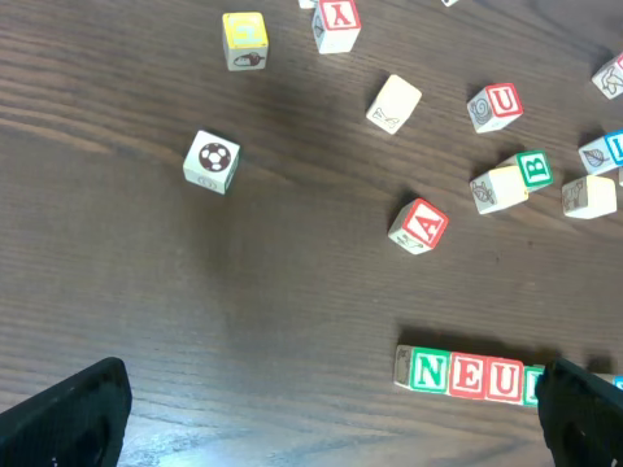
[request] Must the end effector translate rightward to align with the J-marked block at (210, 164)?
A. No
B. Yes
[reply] A. No
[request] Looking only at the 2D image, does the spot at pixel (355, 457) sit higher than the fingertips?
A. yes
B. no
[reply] B. no
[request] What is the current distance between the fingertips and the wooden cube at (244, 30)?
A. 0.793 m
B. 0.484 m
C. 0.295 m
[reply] C. 0.295 m
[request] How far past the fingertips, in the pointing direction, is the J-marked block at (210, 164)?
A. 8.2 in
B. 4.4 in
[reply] A. 8.2 in
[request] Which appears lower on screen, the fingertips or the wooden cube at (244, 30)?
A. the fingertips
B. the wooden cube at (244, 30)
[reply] A. the fingertips
